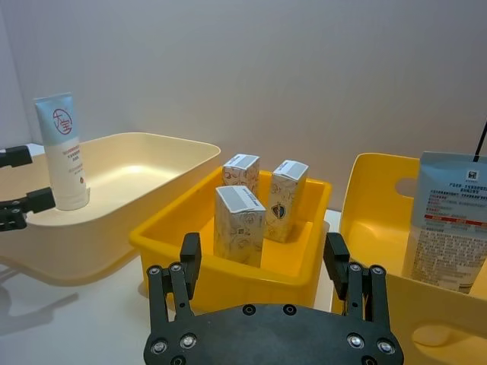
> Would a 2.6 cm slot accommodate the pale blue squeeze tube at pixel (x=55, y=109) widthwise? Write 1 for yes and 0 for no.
0
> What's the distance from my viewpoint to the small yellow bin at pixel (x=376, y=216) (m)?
0.464 m.
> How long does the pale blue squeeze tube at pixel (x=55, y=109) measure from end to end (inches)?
6.8 in.
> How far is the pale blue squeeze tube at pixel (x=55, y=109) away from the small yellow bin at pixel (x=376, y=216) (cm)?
50.4 cm.
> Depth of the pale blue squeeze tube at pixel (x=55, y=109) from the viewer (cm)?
42.6 cm.
